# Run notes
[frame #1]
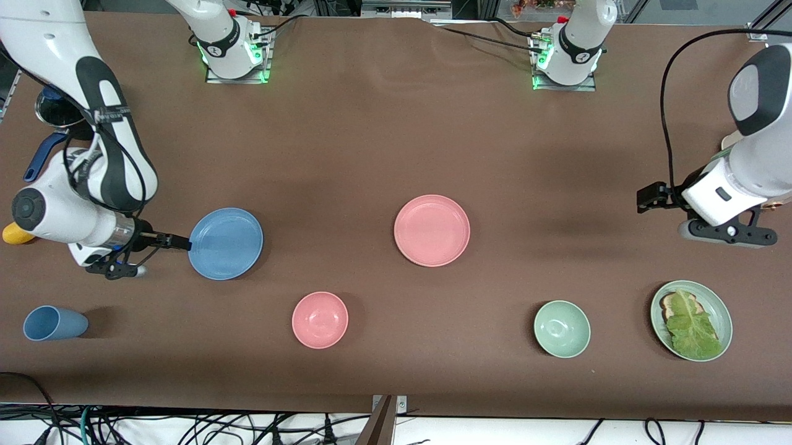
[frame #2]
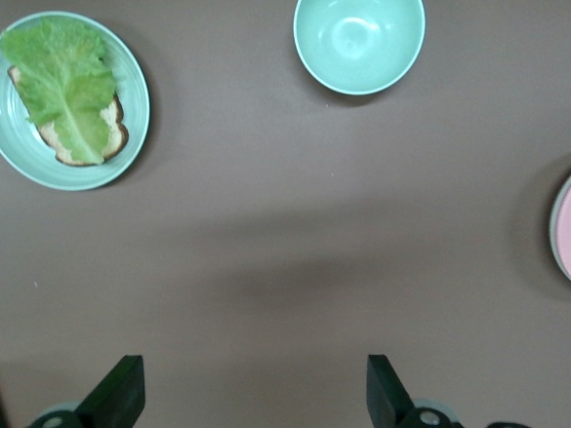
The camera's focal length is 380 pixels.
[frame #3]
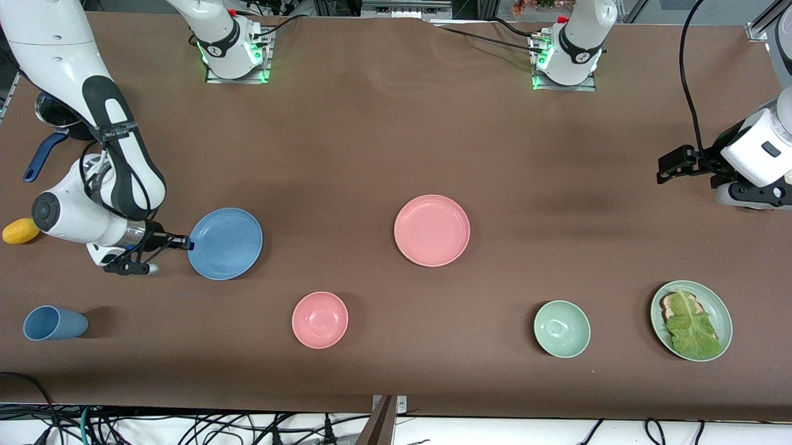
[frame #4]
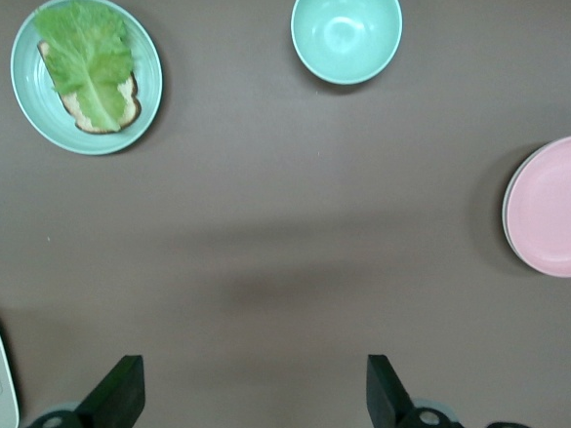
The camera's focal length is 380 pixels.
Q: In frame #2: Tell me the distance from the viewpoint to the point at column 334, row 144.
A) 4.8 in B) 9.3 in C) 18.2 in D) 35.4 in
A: C) 18.2 in
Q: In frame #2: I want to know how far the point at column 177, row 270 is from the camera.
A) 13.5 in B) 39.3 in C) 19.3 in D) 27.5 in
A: C) 19.3 in
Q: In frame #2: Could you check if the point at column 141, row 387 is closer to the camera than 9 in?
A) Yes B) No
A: A) Yes
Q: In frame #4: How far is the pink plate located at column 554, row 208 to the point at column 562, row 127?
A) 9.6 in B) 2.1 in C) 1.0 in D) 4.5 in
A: D) 4.5 in
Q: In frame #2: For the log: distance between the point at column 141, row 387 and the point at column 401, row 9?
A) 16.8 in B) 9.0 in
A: A) 16.8 in
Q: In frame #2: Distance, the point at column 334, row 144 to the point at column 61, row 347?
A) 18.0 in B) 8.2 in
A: A) 18.0 in
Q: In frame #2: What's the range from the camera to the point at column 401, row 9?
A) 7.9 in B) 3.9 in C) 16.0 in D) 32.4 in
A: C) 16.0 in
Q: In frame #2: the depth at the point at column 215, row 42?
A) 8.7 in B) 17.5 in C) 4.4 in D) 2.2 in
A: B) 17.5 in
